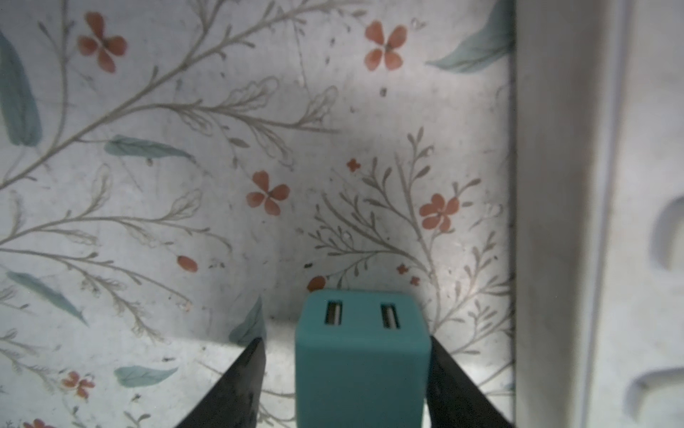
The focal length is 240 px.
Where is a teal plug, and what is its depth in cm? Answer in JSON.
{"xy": [362, 336], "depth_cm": 7.1}
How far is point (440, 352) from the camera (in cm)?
8.2
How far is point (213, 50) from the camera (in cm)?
7.1
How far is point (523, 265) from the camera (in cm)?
7.7
